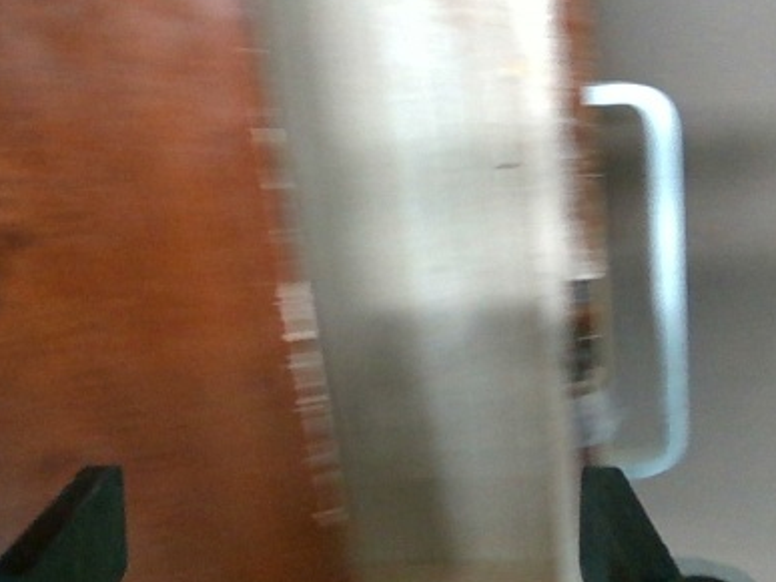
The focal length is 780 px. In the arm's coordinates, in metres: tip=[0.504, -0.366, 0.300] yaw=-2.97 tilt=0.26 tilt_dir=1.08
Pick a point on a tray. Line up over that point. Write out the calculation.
Tray: at (428, 243)
Going straight down, the gripper lands at: (445, 215)
Gap right in the picture ~ -0.007 m
Gap up in the picture ~ -0.013 m
Picture right, in the arm's axes = (cos(yaw), sin(yaw)) = (cos(-2.97), sin(-2.97)) = (-0.985, -0.171)
Picture up, in the arm's axes = (-sin(yaw), cos(yaw)) = (0.171, -0.985)
Move = gap right * picture right + gap up * picture up = -0.007 * (-0.985, -0.171) + (-0.013) * (0.171, -0.985) = (0.005, 0.014) m
New position = tip + move = (0.504, -0.366) + (0.005, 0.014) = (0.509, -0.352) m
Distance to move = sqrt(0.005**2 + 0.014**2) = 0.015 m
Lined up before the move (within 0.02 m)? 0.015 < 0.02, so yes
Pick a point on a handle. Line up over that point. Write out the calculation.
Handle: at (658, 283)
Going straight down, the gripper lands at: (445, 215)
Gap right in the picture ~ 0.112 m
Gap up in the picture ~ -0.079 m
Picture right, in the arm's axes = (cos(yaw), sin(yaw)) = (cos(-2.97), sin(-2.97)) = (-0.985, -0.171)
Picture up, in the arm's axes = (-sin(yaw), cos(yaw)) = (0.171, -0.985)
Move = gap right * picture right + gap up * picture up = 0.112 * (-0.985, -0.171) + (-0.079) * (0.171, -0.985) = (-0.124, 0.059) m
New position = tip + move = (0.504, -0.366) + (-0.124, 0.059) = (0.380, -0.307) m
Distance to move = sqrt((-0.124)**2 + 0.059**2) = 0.137 m
Lined up before the move (within 0.02 m)? 0.137 >= 0.02, so no
